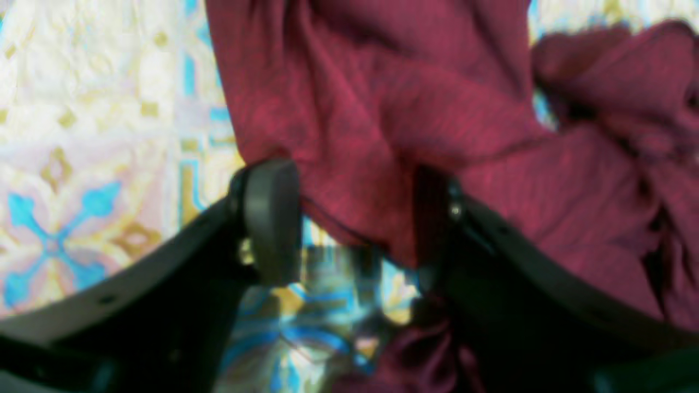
### Estimate depth: the spot at pixel (22, 292). Report lengths in mm. Roughly is fine.
122 millimeters

### I'd like the distance from the camera to the spot at pixel (93, 165). Report lengths in mm. Roughly is fine.
131 millimeters

### Depth check: is the spot at pixel (623, 281) in front of the spot at pixel (173, 261) from the camera's point of view? True or false?
false

### What's the camera's distance to the spot at pixel (59, 16) (mm)? Roughly is fine.
137 millimeters

### Distance of the spot at pixel (523, 347) relative to the spot at pixel (93, 165) (mm)? Roughly is fine.
172 millimeters

### Out of the spot at pixel (523, 347) and the spot at pixel (392, 339), which one is the farther away?
the spot at pixel (392, 339)

